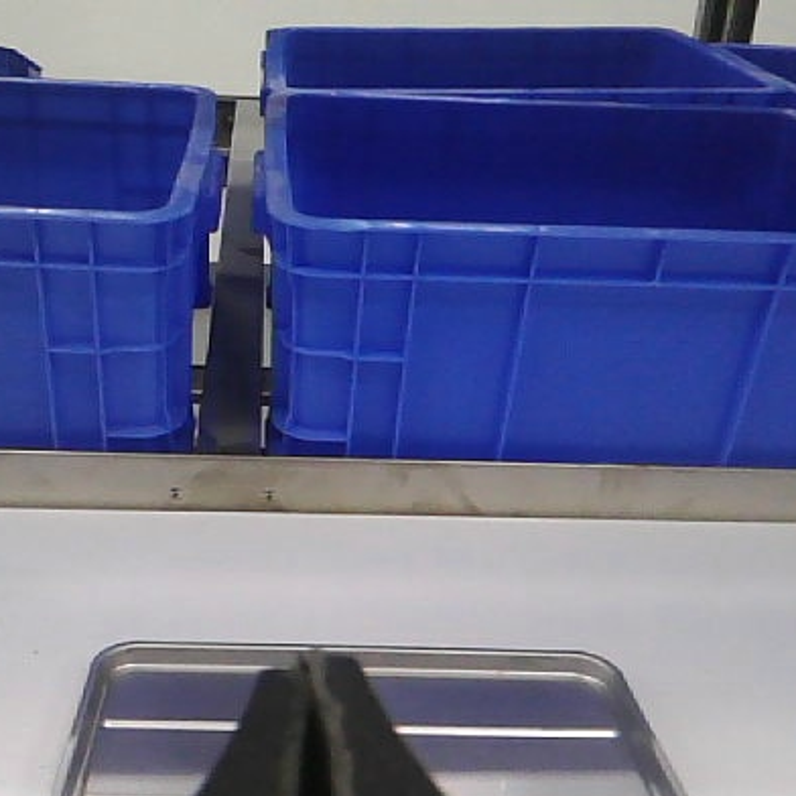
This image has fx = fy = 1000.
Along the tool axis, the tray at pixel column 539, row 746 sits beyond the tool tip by 0.249 metres.
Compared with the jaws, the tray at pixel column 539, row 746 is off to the right.
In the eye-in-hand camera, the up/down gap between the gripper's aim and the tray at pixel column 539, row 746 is 0.182 metres down.
